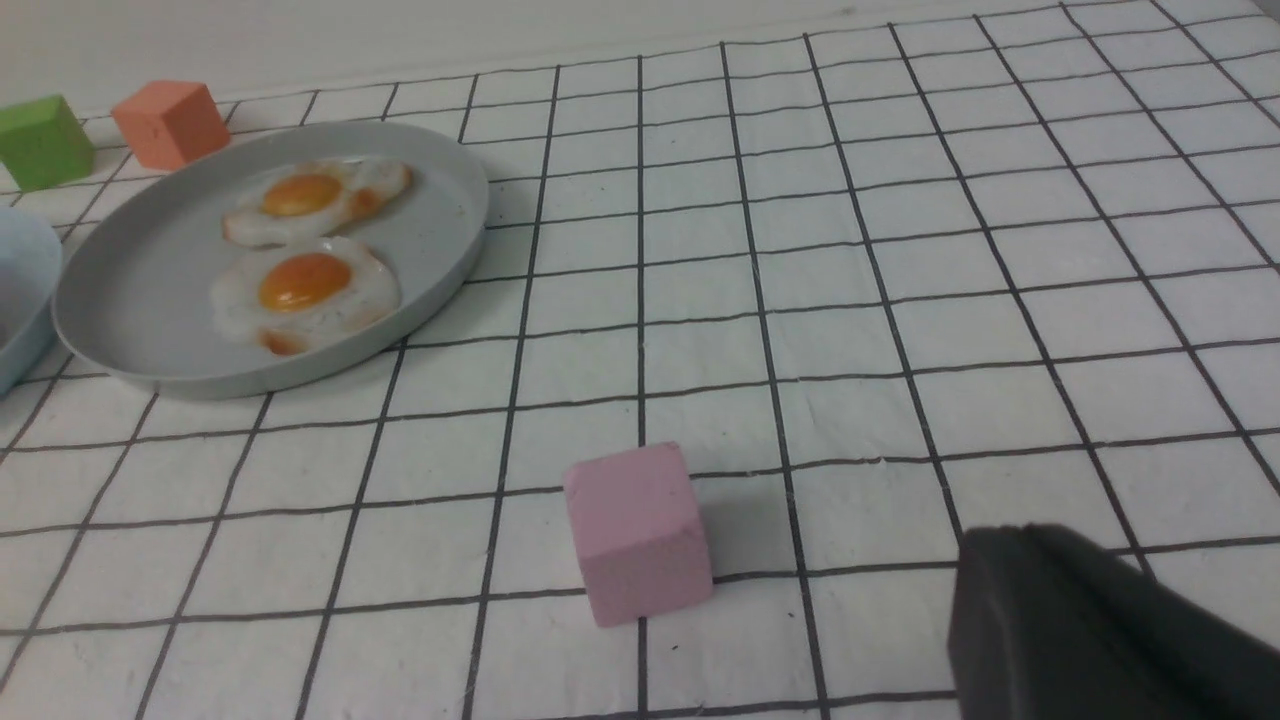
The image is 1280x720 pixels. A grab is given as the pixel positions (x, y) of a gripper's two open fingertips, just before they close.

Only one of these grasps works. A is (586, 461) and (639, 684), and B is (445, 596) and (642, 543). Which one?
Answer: A

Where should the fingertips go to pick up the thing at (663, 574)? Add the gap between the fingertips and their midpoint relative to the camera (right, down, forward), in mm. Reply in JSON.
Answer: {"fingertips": [[546, 576], [736, 529]], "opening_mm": 58, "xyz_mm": [-5, 52, 269]}

